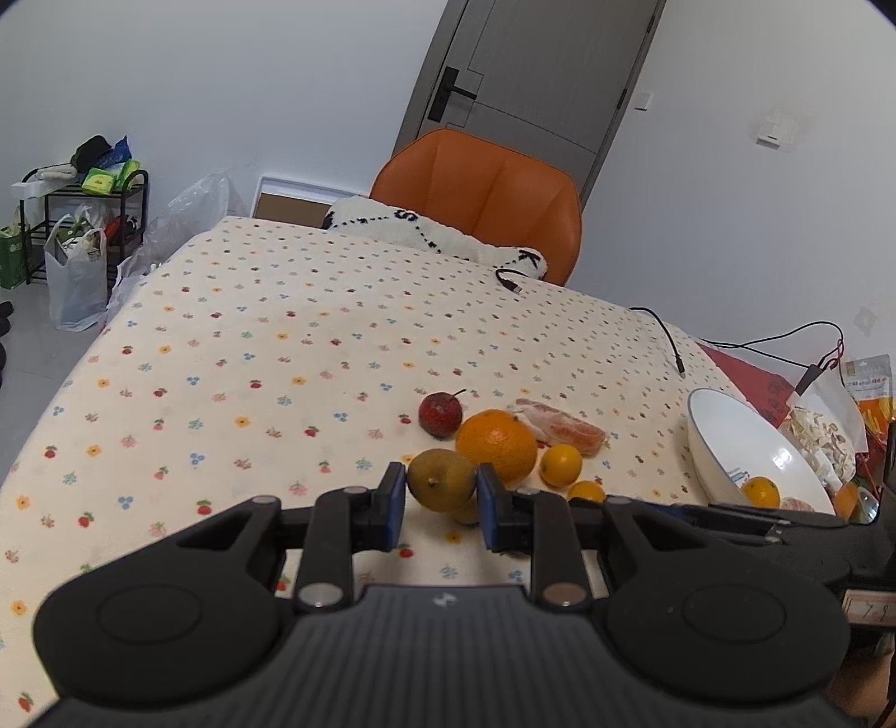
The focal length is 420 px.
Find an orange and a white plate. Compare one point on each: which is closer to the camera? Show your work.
Orange: pixel (493, 435), depth ≈ 20.2 cm
White plate: pixel (735, 446), depth ≈ 33.6 cm
Depths: 20.2 < 33.6
Closer to the camera: orange
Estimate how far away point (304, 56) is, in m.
1.15
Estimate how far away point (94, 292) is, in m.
1.07
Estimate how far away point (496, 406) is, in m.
0.28
